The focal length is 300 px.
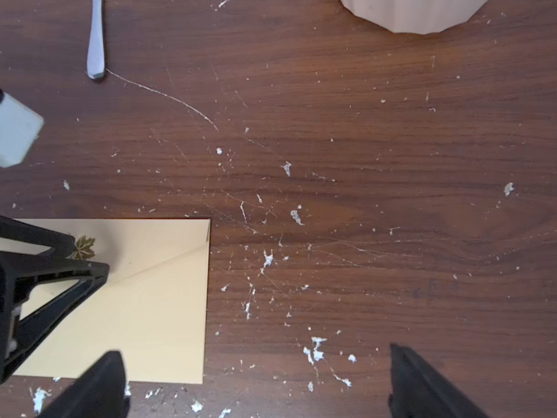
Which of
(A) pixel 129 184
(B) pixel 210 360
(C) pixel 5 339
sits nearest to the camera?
(C) pixel 5 339

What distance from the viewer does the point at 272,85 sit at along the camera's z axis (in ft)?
0.978

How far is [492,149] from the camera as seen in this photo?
29.5 cm

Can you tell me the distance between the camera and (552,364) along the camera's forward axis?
0.832 feet

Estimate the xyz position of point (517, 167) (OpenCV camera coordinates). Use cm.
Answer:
(20.5, -3.4, 29.3)

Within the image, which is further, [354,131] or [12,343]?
[354,131]

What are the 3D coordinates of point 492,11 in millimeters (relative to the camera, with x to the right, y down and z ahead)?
(206, -181, 318)

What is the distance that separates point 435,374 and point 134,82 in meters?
0.322

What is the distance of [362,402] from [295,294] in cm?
8.1

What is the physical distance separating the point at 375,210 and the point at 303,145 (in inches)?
3.23

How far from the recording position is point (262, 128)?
0.287 m

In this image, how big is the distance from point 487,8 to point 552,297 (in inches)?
9.91

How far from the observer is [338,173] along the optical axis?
28.1cm

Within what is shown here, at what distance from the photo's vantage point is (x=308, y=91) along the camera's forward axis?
0.298 meters

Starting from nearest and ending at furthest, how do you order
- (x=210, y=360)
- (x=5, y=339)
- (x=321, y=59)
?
(x=5, y=339) → (x=210, y=360) → (x=321, y=59)

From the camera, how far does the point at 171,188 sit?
0.266 m

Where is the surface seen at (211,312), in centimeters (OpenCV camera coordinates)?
(-5.4, 7.6, 24.0)

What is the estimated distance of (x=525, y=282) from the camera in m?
0.268

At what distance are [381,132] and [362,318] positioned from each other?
154 mm

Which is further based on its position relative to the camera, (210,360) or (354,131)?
(354,131)

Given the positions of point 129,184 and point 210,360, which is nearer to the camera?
point 210,360

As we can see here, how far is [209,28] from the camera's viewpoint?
31.2 cm

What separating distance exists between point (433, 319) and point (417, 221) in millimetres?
72
